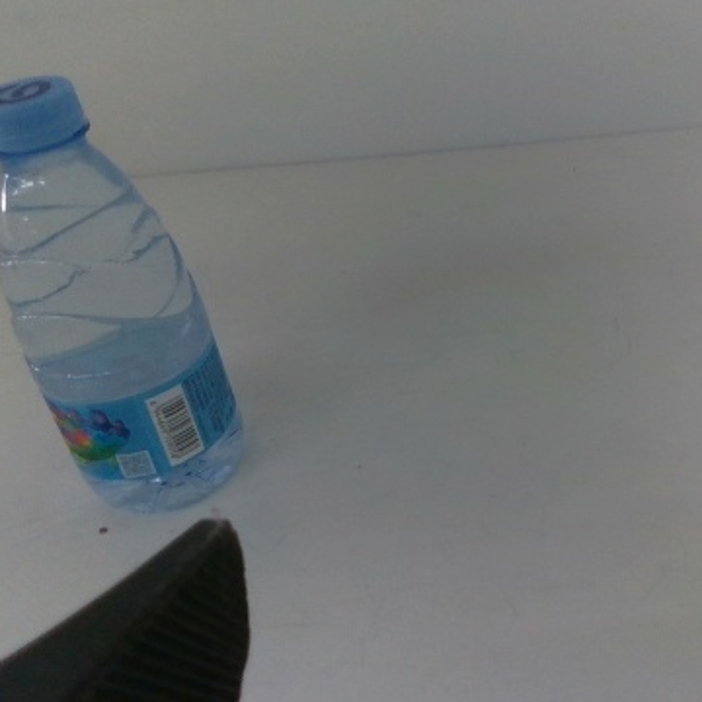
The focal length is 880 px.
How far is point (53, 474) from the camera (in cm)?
38.1
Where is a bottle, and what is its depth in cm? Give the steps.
Location: (108, 312)
Endpoints: (14, 81), (183, 503)
Span in the image = √((183 - 14)² + (503 - 81)²) = 455 px
True span ≈ 16.4 cm
Depth = focal length × true span / span in the image = 880 × 16.4 / 455 = 31.7 cm
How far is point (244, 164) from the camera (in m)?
0.63
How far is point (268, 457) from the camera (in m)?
0.38
